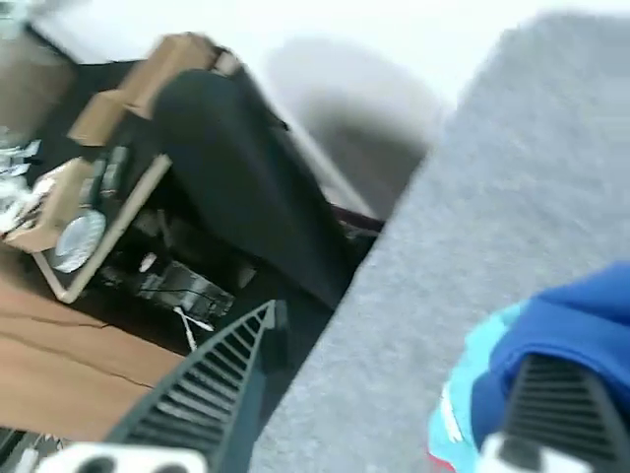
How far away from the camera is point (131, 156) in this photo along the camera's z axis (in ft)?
3.439

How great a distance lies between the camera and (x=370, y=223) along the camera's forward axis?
1.314m

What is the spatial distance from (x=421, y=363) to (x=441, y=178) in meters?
0.188

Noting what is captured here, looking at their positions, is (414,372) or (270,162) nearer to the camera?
(414,372)

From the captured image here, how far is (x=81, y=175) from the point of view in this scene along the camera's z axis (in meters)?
1.069

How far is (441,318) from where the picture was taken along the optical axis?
0.382m

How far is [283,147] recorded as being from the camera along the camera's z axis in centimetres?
55.4

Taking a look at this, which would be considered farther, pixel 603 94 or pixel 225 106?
pixel 225 106

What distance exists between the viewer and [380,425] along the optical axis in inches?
14.52

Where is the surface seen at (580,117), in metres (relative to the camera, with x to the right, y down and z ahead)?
(0.237, -0.106, 0.396)

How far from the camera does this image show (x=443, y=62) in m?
0.633

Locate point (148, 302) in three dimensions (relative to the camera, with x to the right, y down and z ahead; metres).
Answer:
(-0.546, 0.213, 1.473)

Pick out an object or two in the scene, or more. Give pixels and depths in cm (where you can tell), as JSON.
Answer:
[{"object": "teal shirt", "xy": [461, 387], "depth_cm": 30.4}, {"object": "blue shirt", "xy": [576, 310]}, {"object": "wooden floor", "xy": [59, 366], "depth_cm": 109.6}, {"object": "dark chair", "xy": [247, 188], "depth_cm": 59.8}]

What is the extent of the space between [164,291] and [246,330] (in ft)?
4.717

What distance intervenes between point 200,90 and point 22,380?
2.952 feet

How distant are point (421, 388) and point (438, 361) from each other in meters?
0.026

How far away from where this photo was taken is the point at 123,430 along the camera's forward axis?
0.266 feet

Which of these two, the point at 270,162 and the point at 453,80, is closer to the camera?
the point at 270,162
